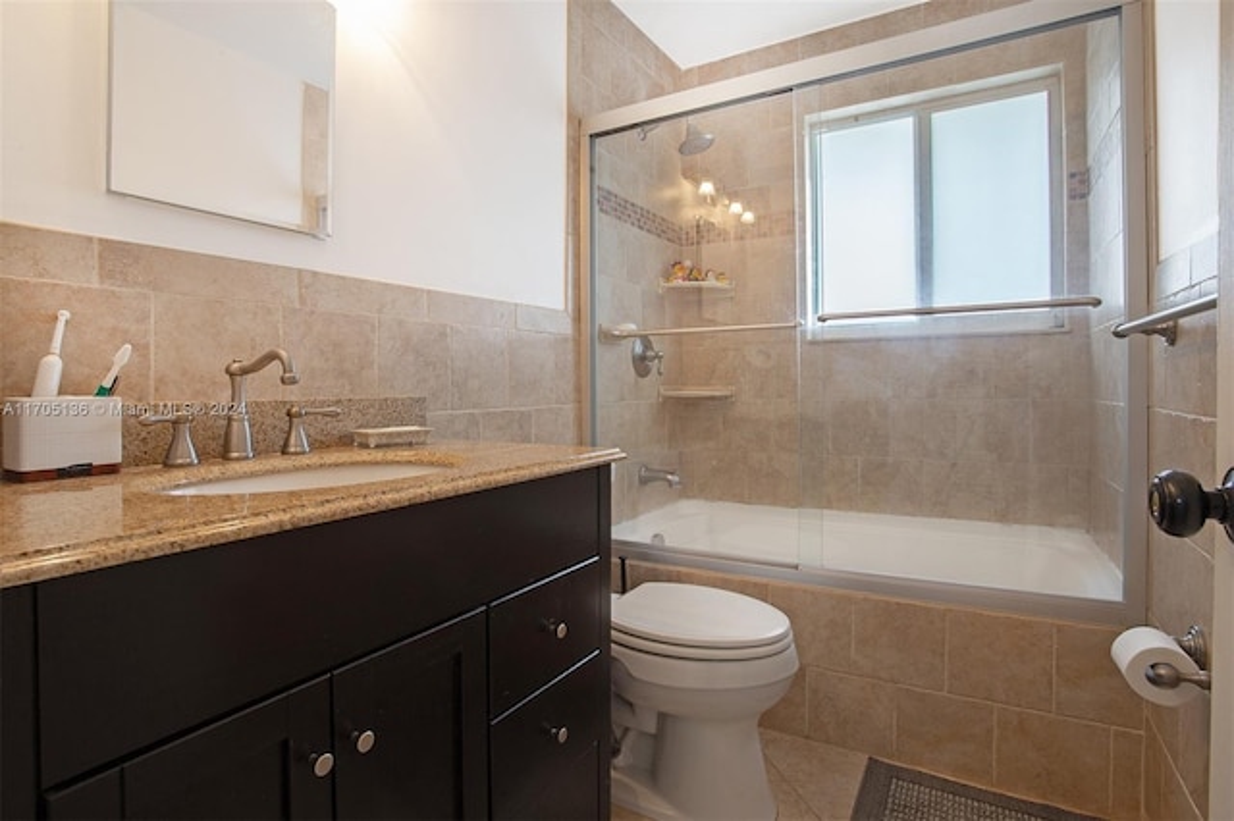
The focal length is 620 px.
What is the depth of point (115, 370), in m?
0.990
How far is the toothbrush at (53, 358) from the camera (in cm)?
91.8
